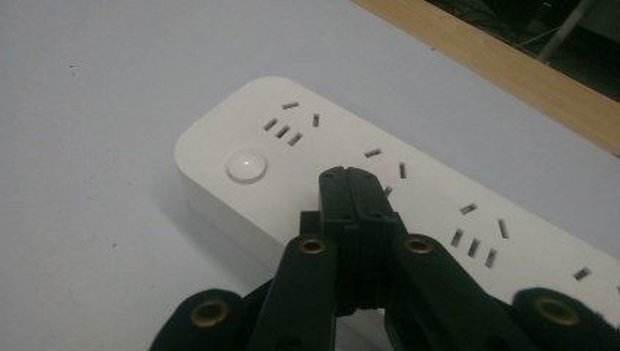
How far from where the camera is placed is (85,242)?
12.9cm

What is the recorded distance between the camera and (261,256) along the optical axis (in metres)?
0.125

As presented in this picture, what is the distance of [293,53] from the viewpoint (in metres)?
0.212

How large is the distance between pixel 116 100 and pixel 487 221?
189 mm

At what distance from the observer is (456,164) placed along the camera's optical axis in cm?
17.4

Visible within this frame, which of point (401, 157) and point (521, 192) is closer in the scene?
point (401, 157)

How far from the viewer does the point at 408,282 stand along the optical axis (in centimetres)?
6.1

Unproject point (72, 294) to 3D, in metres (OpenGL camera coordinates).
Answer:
(-0.088, -0.045, -0.118)

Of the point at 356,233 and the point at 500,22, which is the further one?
the point at 500,22

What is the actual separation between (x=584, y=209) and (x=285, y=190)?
16.3 cm

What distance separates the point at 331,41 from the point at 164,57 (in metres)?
0.111

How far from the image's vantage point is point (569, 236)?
11.6 cm

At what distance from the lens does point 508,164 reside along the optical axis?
0.583 ft

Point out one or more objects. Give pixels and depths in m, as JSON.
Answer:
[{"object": "white power strip", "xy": [293, 146], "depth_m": 0.125}, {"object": "round button", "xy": [246, 164], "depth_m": 0.117}]

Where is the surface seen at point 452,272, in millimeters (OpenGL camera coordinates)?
(28, -19, -61)

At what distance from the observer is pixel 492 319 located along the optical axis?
5.0 centimetres

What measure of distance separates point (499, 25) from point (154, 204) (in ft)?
5.948

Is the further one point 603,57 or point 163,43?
point 603,57
